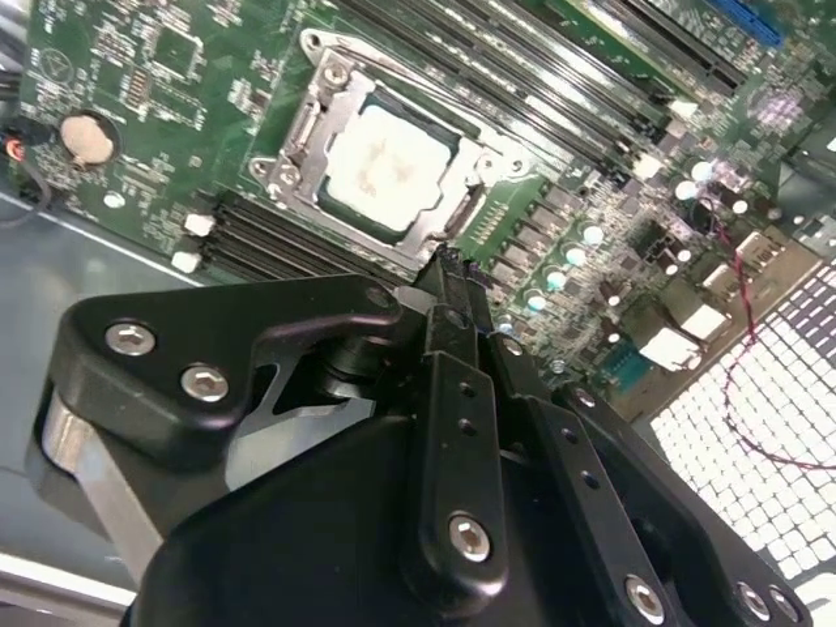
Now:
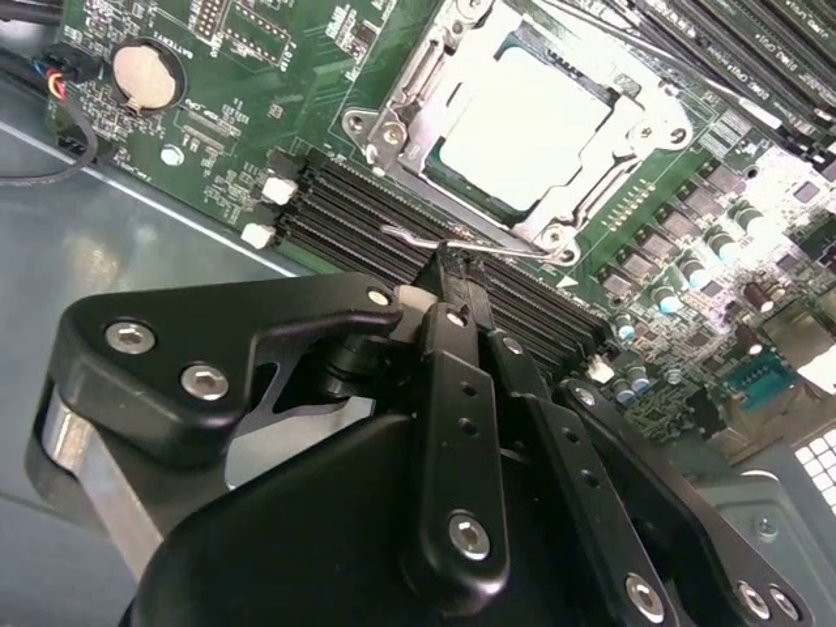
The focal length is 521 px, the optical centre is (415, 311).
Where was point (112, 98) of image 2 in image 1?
[63, 156]
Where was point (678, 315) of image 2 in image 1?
[550, 313]
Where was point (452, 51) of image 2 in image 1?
[326, 109]
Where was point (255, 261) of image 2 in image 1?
[188, 284]
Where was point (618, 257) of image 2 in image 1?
[489, 266]
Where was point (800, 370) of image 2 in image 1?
[642, 351]
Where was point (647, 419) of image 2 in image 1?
hidden
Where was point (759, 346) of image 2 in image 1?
[617, 335]
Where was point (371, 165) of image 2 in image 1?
[275, 200]
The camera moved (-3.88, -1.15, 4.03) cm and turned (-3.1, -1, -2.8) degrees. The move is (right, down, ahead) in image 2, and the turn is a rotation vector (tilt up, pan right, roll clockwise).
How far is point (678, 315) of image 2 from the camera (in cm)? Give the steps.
Match in image 1: (550, 313)
Lens distortion: small
Without the rotation = (550, 313) rotated by (3.1, 1, 2.8) degrees = (560, 292)
Disparity in x = 560 - 678 = -118 px
Pixels from centre = 560 - 415 = 145 px
Depth = (focal length * move right - pixels from centre * move ahead) / disparity = (521 * (-3.88) - 145 * 4.03) / (-118) = (-2021.48 - 584.35) / (-118) = -2605.83 / (-118) = 22.1 cm
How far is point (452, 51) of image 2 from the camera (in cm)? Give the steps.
Match in image 1: (326, 109)
Lens distortion: small
Without the rotation = (326, 109) rotated by (3.1, 1, 2.8) degrees = (344, 72)
Disparity in x = 344 - 452 = -108 px
Pixels from centre = 344 - 415 = -71 px
Depth = (focal length * move right - pixels from centre * move ahead) / disparity = (521 * (-3.88) - (-71) * 4.03) / (-108) = (-2021.48 - (-286.13)) / (-108) = -1735.35 / (-108) = 16.1 cm
